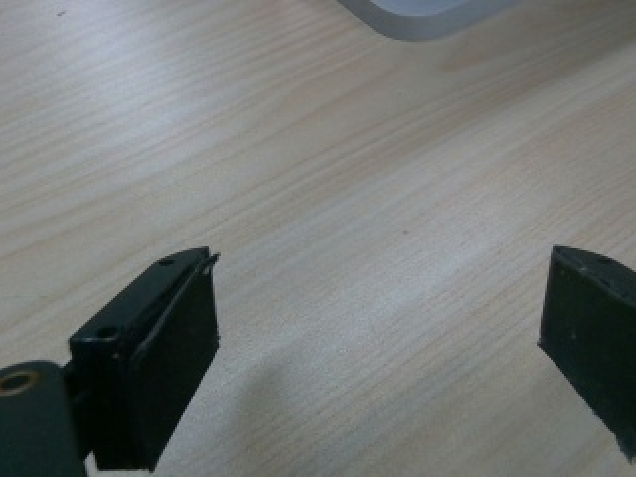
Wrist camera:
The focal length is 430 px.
Query: What depth does the camera see point (148, 317) at?
Options: 7.1 cm | 3.4 cm
Result: 7.1 cm
Query: From the camera, how far is point (169, 422)?
Options: 7.5 cm | 13.7 cm | 24.9 cm | 45.2 cm
Result: 7.5 cm
Query: Which of point (100, 364) and point (468, 261) is at the greater distance from the camera?
Options: point (468, 261) | point (100, 364)
Result: point (468, 261)
Query: I'm trying to figure out if point (293, 307) or point (356, 446) is closer to the camera. Which?
Options: point (356, 446) | point (293, 307)
Result: point (356, 446)
Query: Point (175, 444) — depth?
Options: 18.2 cm | 11.0 cm
Result: 11.0 cm
